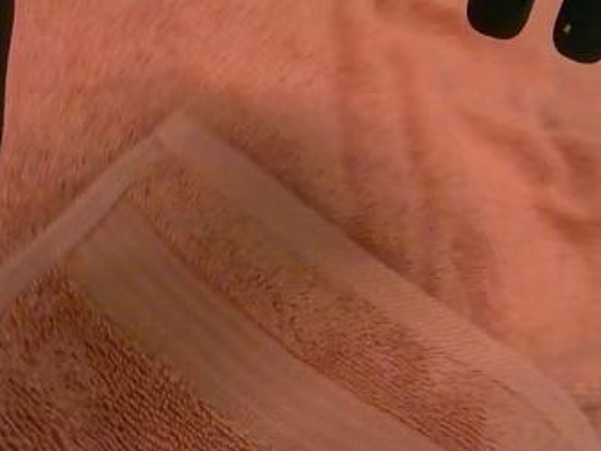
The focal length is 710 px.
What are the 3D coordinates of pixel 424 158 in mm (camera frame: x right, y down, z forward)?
(54, -30, 308)

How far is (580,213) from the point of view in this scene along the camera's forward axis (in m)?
0.320

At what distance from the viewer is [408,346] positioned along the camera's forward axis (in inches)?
9.81

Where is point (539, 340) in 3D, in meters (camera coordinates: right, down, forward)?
(0.096, 0.046, 0.286)

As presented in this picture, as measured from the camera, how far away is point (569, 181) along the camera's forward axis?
1.067ft

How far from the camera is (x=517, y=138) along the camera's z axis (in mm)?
328

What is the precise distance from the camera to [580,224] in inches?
12.54

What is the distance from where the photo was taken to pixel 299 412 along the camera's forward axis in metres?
0.227

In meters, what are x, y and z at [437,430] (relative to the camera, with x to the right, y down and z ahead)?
(0.046, 0.068, 0.241)

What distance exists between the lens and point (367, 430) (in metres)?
0.233

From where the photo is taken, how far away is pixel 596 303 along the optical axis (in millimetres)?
303

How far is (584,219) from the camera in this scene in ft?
1.047

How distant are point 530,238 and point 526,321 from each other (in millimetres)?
40
